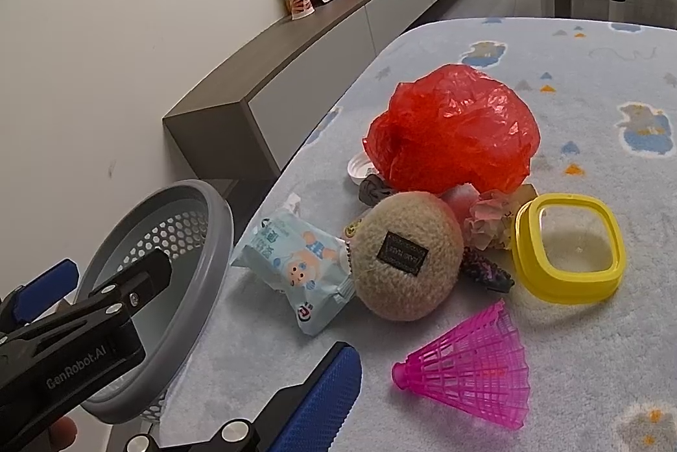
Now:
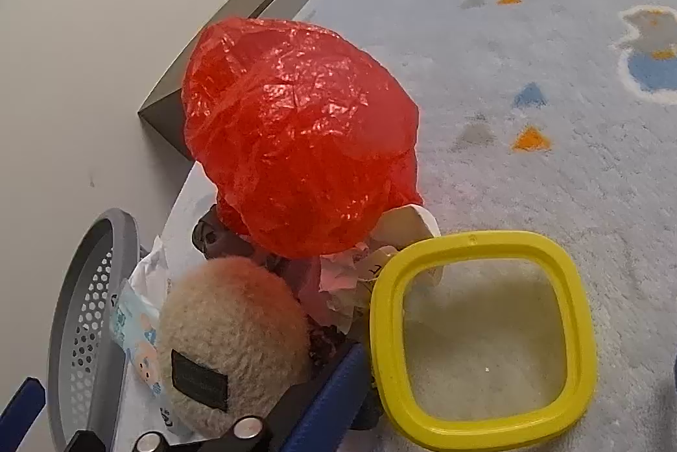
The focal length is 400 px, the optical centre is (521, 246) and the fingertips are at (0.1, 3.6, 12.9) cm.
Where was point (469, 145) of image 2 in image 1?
[538, 169]
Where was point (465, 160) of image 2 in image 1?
[537, 177]
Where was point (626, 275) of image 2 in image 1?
[630, 232]
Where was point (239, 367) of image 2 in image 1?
[437, 246]
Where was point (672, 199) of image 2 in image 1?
[650, 201]
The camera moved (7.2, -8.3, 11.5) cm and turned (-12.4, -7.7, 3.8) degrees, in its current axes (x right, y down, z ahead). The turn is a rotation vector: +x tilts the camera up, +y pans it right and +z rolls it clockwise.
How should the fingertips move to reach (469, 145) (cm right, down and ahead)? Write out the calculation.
Match in image 1: (538, 169)
Lens distortion: small
Corrected for the turn = (538, 169) rotated by (12.4, 7.7, -3.8) degrees = (587, 69)
Shift in x = 587 - 469 = 118 px
Pixels from centre = 587 - 521 = 66 px
Depth = (focal length * move right - pixels from centre * move ahead) / shift = (400 * 7.2 - 66 * 11.5) / 118 = (2880 - 759) / 118 = 2121 / 118 = 18.0 cm
Right of the camera ≈ -2.4 cm
Down from the camera ≈ -4.7 cm
Offset = (right, down, depth) - fingertips = (-2.4, -4.7, 18.0) - (0.1, 3.6, 12.9) = (-2.5, -8.3, 5.1) cm
Between the fingers? no
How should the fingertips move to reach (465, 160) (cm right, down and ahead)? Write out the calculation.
Match in image 1: (537, 177)
Lens distortion: small
Corrected for the turn = (537, 177) rotated by (12.4, 7.7, -3.8) degrees = (586, 78)
Shift in x = 586 - 465 = 121 px
Pixels from centre = 586 - 521 = 65 px
Depth = (focal length * move right - pixels from centre * move ahead) / shift = (400 * 7.2 - 65 * 11.5) / 121 = (2880 - 747.5) / 121 = 2132.5 / 121 = 17.6 cm
Right of the camera = (x - centre x) * depth / focal length = (465 - 521) * 17.6 / 400 = -2.5 cm
Down from the camera = (y - centre y) * depth / focal length = (160 - 246) * 17.6 / 400 = -3.8 cm
Offset = (right, down, depth) - fingertips = (-2.5, -3.8, 17.6) - (0.1, 3.6, 12.9) = (-2.6, -7.4, 4.7) cm
Between the fingers? no
